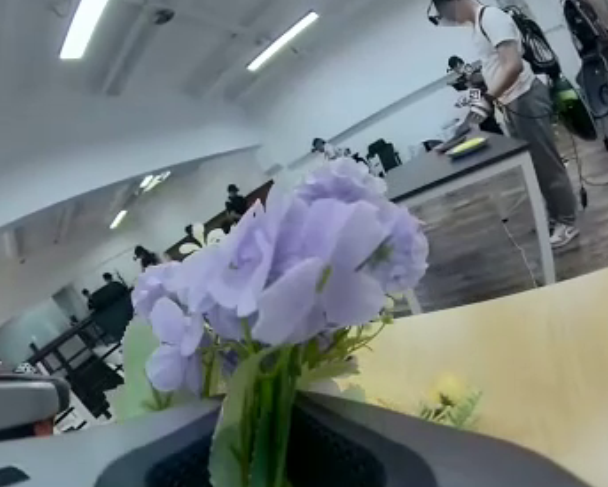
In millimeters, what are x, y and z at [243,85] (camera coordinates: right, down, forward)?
(-1165, -3275, 5016)

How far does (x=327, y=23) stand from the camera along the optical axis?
4.274 metres

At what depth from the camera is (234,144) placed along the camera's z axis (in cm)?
492.2

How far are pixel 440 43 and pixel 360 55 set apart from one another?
4.767ft

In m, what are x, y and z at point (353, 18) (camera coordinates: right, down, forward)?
(1.039, -4.218, 4.268)

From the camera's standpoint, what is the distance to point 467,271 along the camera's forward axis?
186.6 cm

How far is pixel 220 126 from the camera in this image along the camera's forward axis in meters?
4.760

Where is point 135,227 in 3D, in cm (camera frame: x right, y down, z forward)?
(-404.0, -42.8, 569.7)

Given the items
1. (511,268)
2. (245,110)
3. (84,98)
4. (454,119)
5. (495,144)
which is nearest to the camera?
(495,144)

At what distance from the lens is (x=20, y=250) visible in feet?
13.244

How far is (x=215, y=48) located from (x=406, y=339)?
193.98 inches

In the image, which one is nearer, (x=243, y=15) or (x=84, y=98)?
(x=84, y=98)

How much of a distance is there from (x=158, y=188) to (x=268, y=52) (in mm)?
3991

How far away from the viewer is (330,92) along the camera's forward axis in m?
5.034

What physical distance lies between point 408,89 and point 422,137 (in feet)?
3.025

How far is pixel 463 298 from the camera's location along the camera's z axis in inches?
64.33

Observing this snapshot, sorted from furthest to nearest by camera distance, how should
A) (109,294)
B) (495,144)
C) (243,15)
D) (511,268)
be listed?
1. (243,15)
2. (109,294)
3. (511,268)
4. (495,144)

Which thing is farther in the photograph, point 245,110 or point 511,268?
point 245,110

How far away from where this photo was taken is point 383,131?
5.070 meters

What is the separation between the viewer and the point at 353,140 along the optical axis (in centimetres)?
534.8

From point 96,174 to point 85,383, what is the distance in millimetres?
2383

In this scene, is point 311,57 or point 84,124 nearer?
point 84,124

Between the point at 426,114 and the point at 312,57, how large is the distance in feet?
7.981
